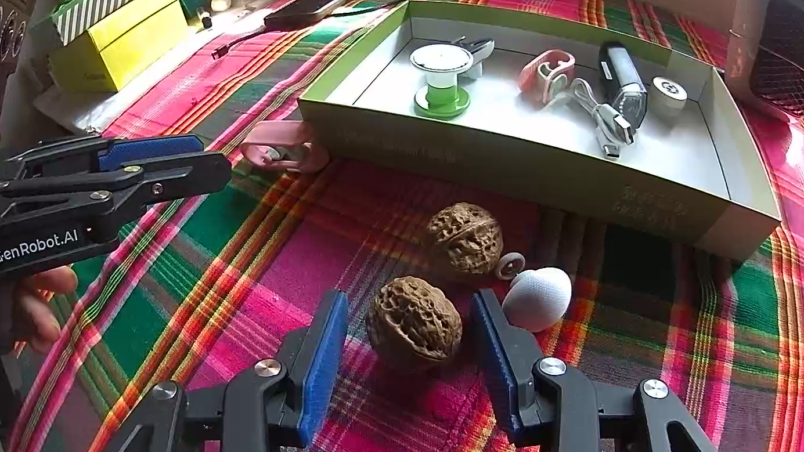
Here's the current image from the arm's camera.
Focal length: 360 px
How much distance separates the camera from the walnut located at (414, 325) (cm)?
10.0 centimeters.
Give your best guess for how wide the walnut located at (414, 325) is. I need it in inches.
1.2 inches.
